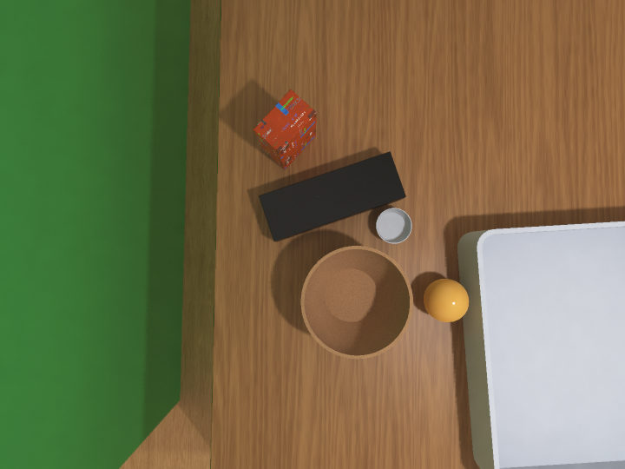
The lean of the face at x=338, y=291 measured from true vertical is 90 deg.
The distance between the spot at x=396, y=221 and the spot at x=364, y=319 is 16.7 cm.
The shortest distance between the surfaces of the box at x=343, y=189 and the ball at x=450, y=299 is 13.9 cm.
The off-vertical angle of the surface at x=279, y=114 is 90 deg.
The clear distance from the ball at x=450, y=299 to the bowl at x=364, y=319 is 4.0 cm.
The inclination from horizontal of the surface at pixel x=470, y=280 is 90 deg.
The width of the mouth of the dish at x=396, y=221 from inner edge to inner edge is 5.5 cm.
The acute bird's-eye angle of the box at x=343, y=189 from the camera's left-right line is 19 deg.
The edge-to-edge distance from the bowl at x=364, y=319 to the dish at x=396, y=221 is 3.7 cm.
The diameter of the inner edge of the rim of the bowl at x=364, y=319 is 15.0 cm.
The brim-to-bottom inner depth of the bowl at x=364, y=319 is 8.1 cm.
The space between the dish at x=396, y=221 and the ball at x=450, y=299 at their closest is 7.8 cm.
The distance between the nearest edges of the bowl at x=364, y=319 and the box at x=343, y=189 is 5.0 cm.
